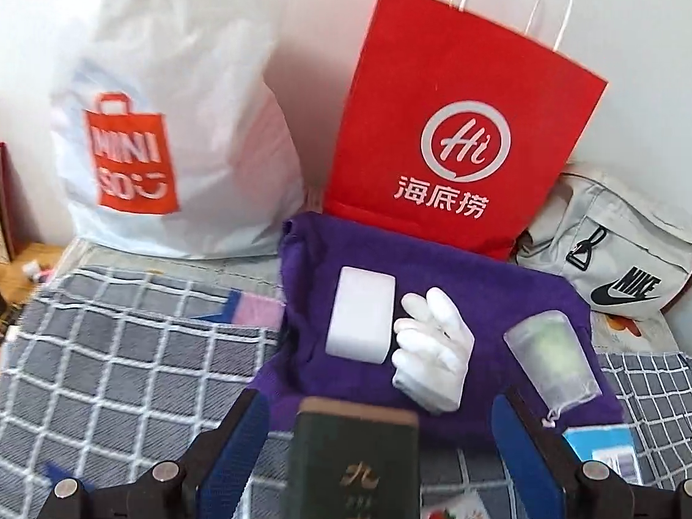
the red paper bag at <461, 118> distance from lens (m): 0.30
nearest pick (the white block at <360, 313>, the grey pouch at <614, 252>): white block
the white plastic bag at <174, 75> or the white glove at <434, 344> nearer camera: white plastic bag
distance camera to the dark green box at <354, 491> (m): 0.19
